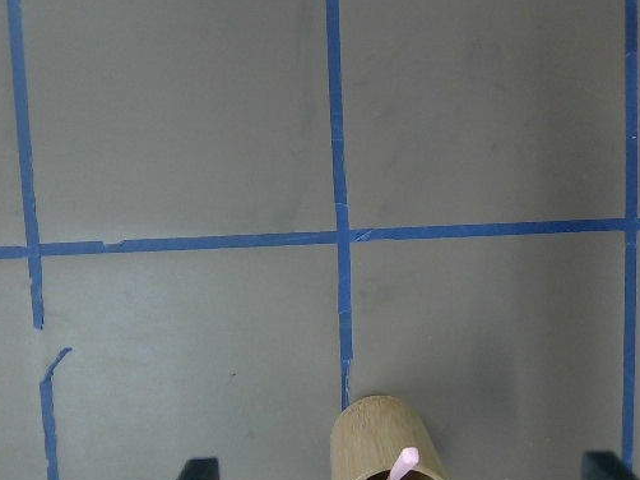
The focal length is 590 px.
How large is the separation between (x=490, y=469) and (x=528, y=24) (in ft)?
1.206

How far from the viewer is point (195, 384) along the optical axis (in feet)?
1.610

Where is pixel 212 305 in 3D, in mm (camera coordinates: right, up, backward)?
(-87, -53, -484)

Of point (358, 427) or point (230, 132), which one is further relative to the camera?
point (230, 132)

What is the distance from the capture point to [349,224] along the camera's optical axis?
1.561 ft

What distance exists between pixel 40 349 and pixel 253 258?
0.616ft

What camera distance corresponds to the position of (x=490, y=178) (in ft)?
1.541

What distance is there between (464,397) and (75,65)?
409 millimetres

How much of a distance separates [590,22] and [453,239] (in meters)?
0.203

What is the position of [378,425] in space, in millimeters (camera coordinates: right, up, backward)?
(42, -135, -424)

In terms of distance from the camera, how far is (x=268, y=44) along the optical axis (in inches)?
18.27

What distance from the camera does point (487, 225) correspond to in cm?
47.3

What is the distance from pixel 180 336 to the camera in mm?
487

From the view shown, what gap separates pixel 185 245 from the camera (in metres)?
0.480

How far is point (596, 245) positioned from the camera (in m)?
0.473

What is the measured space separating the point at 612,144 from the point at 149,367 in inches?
16.46

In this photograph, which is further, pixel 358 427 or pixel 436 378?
pixel 436 378

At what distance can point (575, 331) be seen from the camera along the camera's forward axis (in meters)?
0.480

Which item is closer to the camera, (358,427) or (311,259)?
(358,427)

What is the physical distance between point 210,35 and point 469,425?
1.246 feet

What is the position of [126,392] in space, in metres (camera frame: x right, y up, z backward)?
(-0.158, -0.125, -0.493)
